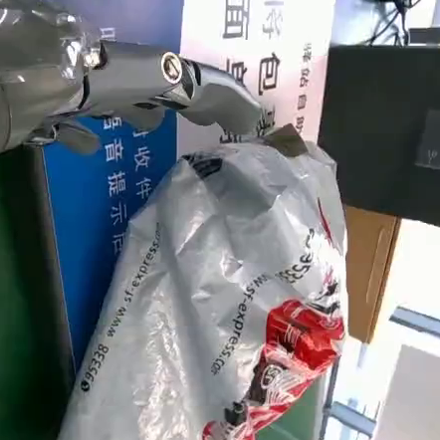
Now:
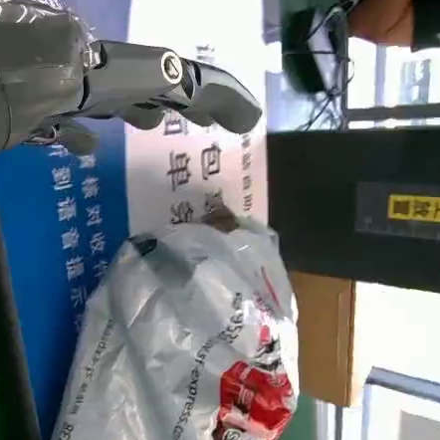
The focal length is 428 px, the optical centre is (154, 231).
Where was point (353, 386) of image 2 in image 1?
[377, 324]
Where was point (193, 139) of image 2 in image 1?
[251, 47]
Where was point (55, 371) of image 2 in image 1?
[90, 292]
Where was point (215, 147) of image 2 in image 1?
[274, 58]
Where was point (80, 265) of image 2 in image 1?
[122, 181]
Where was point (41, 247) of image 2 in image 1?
[82, 161]
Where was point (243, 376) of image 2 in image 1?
[293, 315]
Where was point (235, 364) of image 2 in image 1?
[286, 302]
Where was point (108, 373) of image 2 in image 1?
[147, 299]
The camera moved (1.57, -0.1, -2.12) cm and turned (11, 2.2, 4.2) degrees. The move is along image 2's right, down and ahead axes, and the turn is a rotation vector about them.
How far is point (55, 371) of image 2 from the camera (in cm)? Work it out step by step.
Match in image 1: (90, 292)
Lens distortion: small
Corrected for the turn = (90, 292) rotated by (-11, -2.2, -4.2) degrees = (78, 385)
Disparity in x = 78 - 55 = 23 px
Pixels from centre = 78 - 154 = -76 px
Depth = (focal length × move right - pixels from centre × move ahead) / disparity = (428 × 1.57 - (-76) × (-2.12)) / 23 = (671.96 - 161.12) / 23 = 510.84 / 23 = 22.2 cm
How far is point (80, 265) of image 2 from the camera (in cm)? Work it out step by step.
Match in image 1: (122, 181)
Lens distortion: small
Corrected for the turn = (122, 181) rotated by (-11, -2.2, -4.2) degrees = (105, 266)
Disparity in x = 105 - 80 = 25 px
Pixels from centre = 105 - 154 = -49 px
Depth = (focal length × move right - pixels from centre × move ahead) / disparity = (428 × 1.57 - (-49) × (-2.12)) / 25 = (671.96 - 103.88) / 25 = 568.08 / 25 = 22.7 cm
